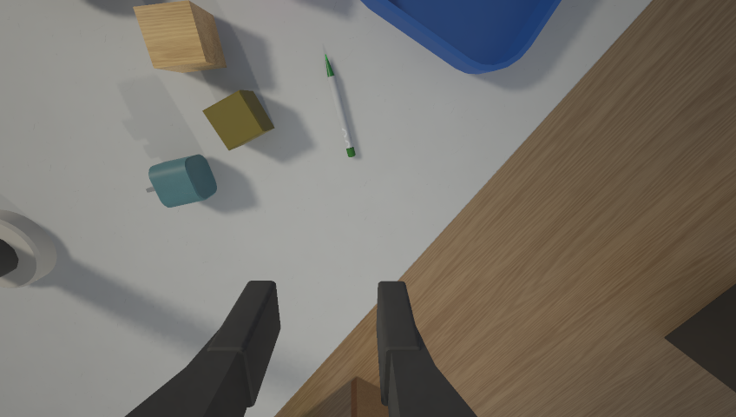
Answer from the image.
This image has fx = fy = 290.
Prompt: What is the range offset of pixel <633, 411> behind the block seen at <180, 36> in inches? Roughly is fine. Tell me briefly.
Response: Around 56in deeper.

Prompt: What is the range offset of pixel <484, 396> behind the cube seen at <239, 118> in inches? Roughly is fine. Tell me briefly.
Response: Around 51in deeper.

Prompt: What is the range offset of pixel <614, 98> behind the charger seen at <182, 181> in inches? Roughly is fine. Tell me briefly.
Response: Around 30in deeper.

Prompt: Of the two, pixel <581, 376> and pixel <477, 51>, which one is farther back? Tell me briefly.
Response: Pixel <581, 376> lies farther out.

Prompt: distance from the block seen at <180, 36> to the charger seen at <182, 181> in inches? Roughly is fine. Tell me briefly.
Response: Roughly 5in.

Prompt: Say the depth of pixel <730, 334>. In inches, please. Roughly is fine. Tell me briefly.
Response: The camera is 51in from pixel <730, 334>.

